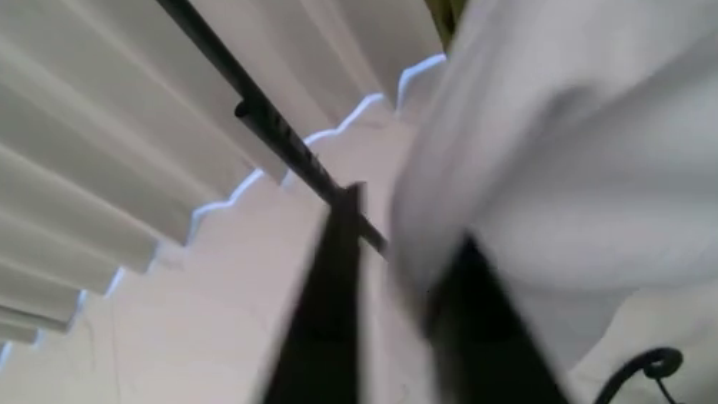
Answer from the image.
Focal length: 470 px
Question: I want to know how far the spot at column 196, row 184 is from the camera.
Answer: ~4.7 feet

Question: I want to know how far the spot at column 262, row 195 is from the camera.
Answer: ~4.8 feet

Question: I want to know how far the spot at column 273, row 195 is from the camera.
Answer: ~4.8 feet

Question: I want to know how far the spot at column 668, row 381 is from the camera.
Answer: ~2.8 feet

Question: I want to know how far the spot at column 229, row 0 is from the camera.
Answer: ~3.5 feet

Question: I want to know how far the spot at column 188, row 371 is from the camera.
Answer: ~4.2 feet

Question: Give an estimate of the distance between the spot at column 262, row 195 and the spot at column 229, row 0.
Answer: ~2.0 feet

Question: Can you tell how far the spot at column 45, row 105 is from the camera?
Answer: ~3.5 feet

